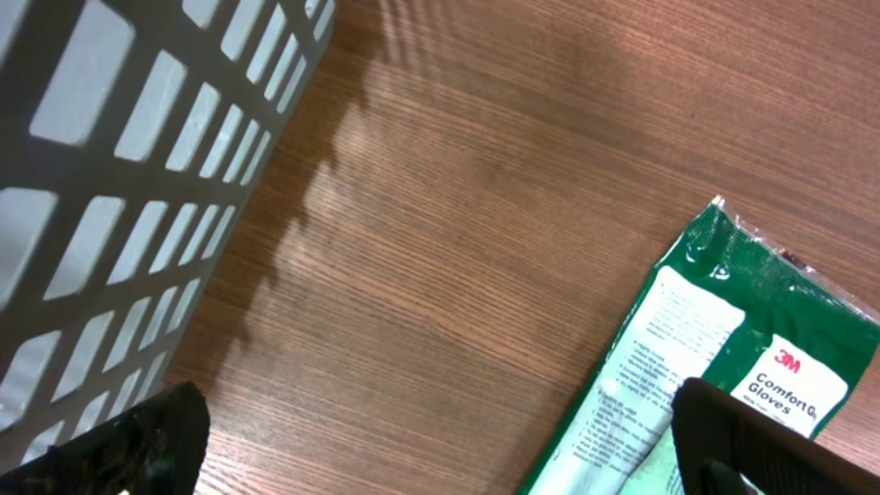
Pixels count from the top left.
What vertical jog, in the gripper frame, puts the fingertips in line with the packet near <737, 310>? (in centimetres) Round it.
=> down: 7
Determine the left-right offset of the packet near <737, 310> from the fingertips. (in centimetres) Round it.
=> right: 16
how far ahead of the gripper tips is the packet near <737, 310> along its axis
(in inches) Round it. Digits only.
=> 5
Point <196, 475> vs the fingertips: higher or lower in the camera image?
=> lower
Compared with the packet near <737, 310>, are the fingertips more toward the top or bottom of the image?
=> bottom
